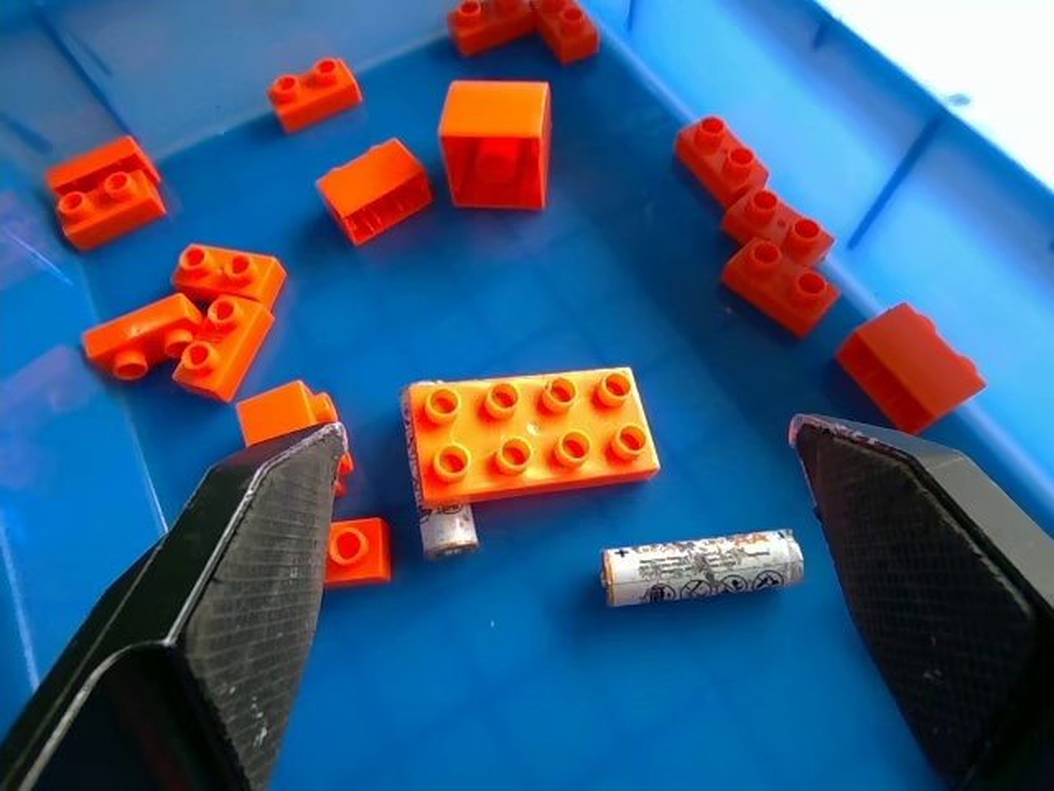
- Tell me the width of the long orange brick located at (527, 432) in the real world.
Options: 3.0 cm | 7.9 cm | 4.9 cm
- 3.0 cm
- Next: overall length of the long orange brick located at (527, 432).
Options: 2.8 cm | 4.2 cm | 6.2 cm
- 6.2 cm
